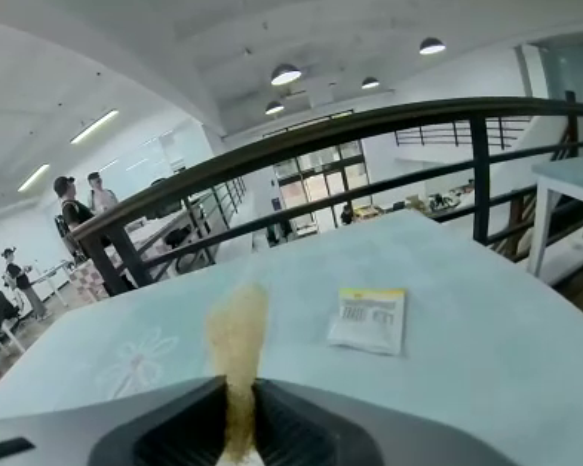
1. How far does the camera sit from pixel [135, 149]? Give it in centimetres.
389.3 cm.
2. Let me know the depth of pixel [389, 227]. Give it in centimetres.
49.5 cm.
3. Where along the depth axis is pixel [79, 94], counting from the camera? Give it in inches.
95.4 in.
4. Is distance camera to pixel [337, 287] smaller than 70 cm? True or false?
True.
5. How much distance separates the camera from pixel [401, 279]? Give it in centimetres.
32.4 cm.
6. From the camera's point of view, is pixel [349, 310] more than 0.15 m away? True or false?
True.
